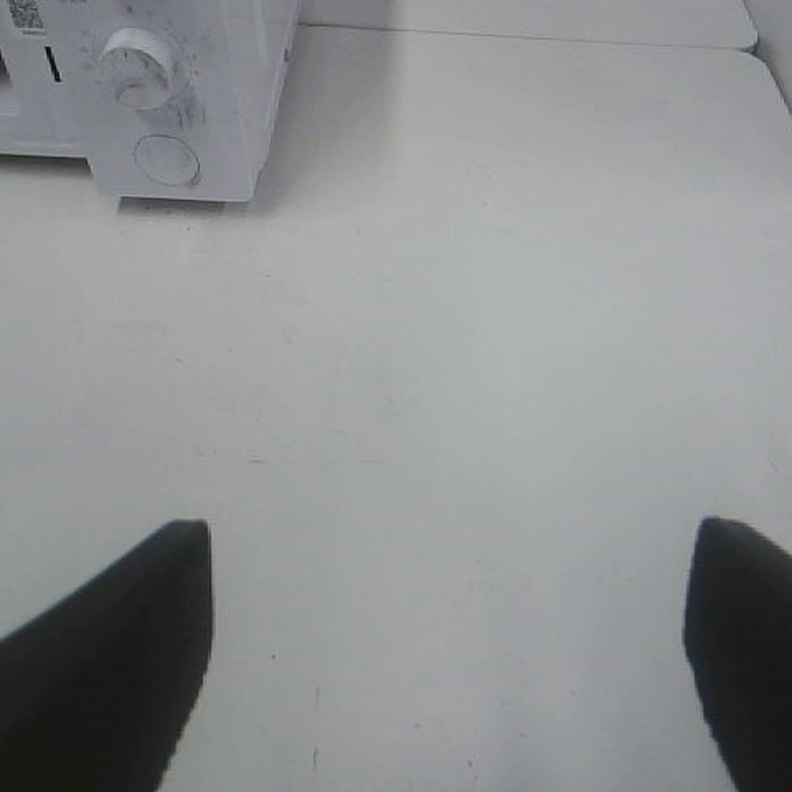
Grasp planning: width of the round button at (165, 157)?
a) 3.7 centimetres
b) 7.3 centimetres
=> a
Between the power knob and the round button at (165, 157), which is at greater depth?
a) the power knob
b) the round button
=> b
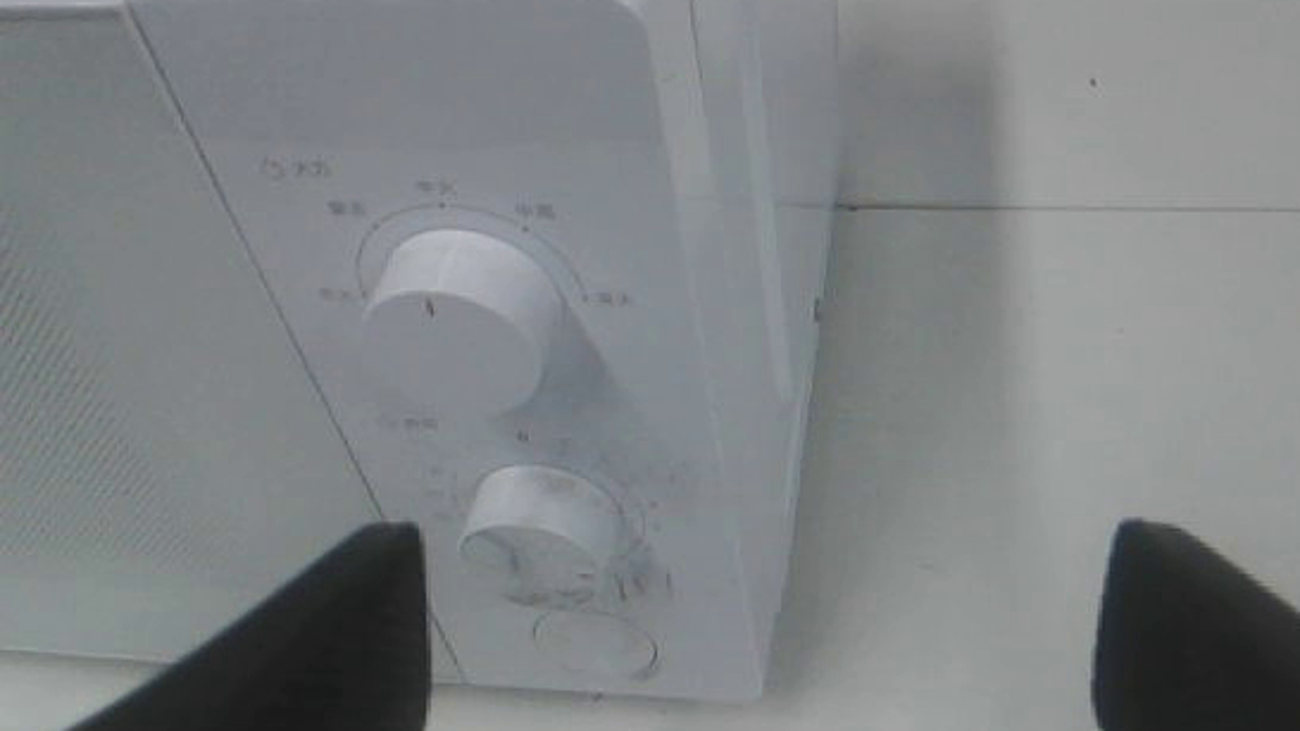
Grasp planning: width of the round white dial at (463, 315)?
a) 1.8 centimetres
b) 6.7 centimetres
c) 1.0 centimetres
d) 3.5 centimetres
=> d
